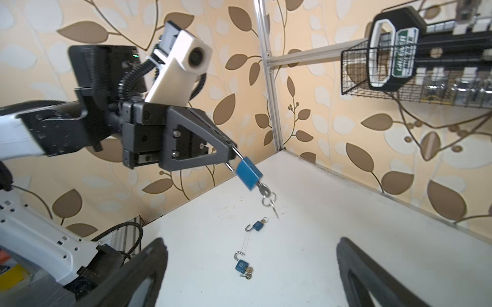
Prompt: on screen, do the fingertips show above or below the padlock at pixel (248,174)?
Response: below

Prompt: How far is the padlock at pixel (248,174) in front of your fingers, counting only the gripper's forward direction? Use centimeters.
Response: 7.3

